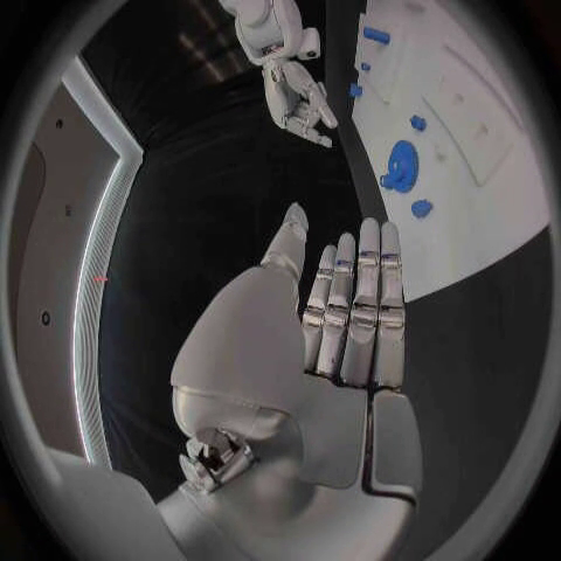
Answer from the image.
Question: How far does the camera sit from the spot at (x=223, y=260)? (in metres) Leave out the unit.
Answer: 0.764

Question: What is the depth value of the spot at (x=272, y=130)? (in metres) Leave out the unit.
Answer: 0.932

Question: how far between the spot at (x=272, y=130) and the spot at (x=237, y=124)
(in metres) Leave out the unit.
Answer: 0.329

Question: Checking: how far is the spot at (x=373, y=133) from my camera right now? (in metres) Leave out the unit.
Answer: 0.219

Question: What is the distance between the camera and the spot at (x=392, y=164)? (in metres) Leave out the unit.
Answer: 0.180

